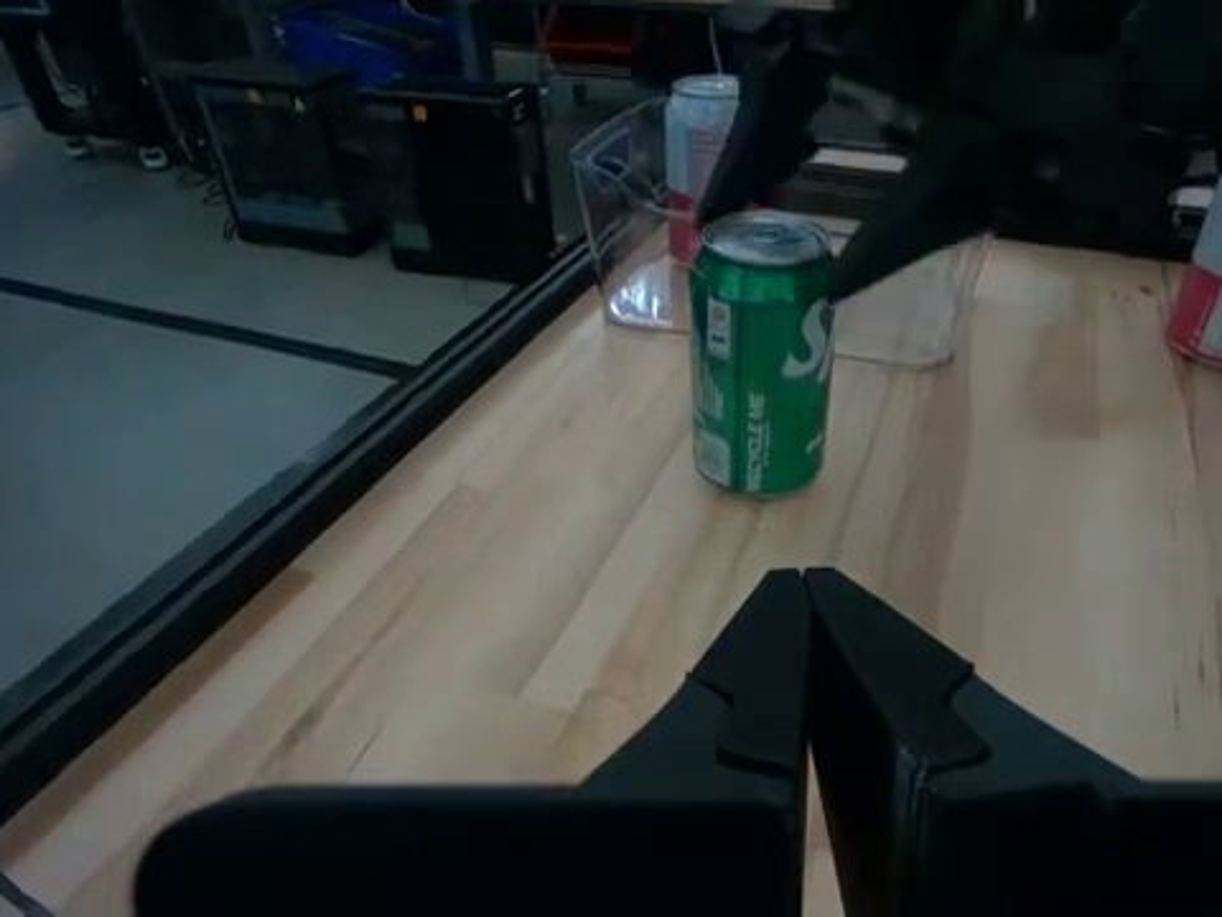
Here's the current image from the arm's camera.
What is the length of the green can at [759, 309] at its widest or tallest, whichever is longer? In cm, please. 12.8 centimetres
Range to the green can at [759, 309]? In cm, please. 33.2 centimetres
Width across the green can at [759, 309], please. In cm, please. 6.1 centimetres
